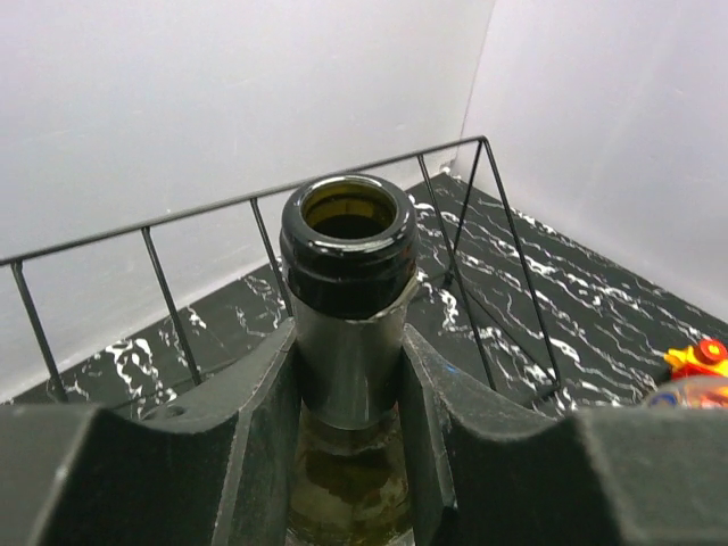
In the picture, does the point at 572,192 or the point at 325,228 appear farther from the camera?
the point at 572,192

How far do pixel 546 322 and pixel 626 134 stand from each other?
10.80 inches

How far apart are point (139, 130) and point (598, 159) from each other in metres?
0.588

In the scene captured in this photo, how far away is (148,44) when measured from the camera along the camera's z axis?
14.93 inches

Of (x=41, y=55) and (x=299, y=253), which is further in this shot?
(x=41, y=55)

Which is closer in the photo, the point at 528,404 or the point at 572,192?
the point at 528,404

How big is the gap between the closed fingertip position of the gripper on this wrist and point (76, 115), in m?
0.355

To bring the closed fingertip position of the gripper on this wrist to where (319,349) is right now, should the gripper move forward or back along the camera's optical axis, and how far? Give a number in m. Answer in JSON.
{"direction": "back", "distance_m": 0.046}

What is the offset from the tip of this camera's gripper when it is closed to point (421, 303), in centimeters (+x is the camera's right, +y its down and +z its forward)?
(8.6, 1.6, 42.4)

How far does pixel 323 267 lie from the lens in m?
0.085

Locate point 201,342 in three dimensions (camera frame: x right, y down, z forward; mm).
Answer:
(-176, 76, 509)

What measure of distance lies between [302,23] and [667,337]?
0.572 metres

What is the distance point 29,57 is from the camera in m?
0.329

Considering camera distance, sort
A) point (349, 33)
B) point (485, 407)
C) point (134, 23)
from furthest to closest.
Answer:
point (349, 33) > point (134, 23) > point (485, 407)

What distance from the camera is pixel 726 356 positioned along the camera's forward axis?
462mm

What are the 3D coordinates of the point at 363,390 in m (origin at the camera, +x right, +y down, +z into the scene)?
(0.002, 0.028, 0.111)

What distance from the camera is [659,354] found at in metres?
0.534

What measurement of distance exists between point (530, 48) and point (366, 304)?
689 millimetres

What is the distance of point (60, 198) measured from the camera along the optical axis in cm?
39.5

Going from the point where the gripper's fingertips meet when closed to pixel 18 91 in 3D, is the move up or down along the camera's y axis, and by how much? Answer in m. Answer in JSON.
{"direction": "up", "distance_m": 0.159}

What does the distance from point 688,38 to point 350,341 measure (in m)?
0.619

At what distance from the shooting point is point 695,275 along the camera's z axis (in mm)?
596

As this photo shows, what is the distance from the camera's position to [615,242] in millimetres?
656

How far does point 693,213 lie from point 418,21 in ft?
1.423

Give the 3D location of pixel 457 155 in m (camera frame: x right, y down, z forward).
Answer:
(0.189, -0.225, 0.824)

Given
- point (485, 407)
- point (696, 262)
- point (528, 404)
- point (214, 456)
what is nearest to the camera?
point (214, 456)

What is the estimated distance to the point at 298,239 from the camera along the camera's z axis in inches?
3.31
